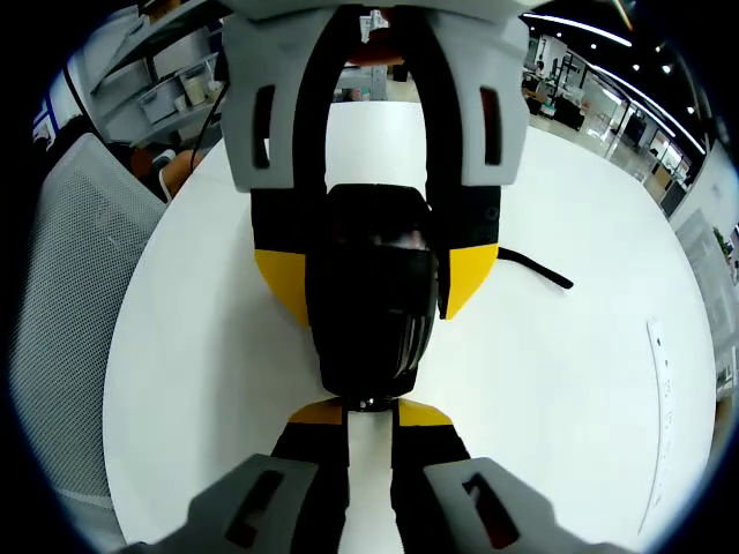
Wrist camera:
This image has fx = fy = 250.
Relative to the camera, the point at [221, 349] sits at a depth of 14 cm.
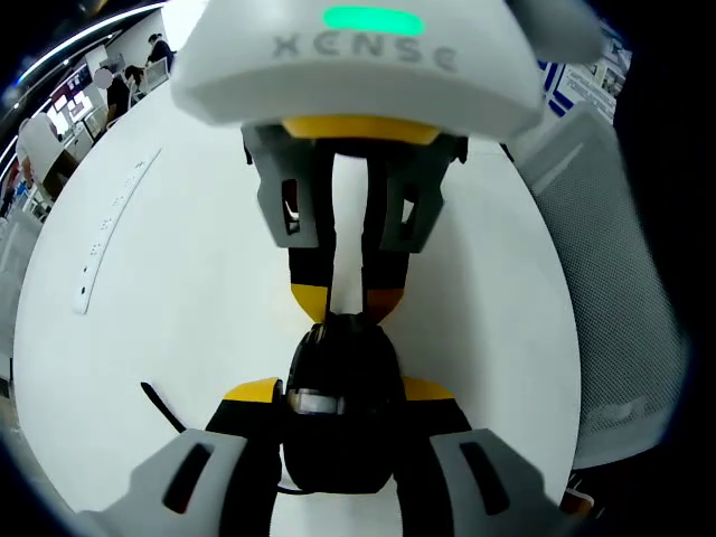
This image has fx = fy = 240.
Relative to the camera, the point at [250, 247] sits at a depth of 19 cm.
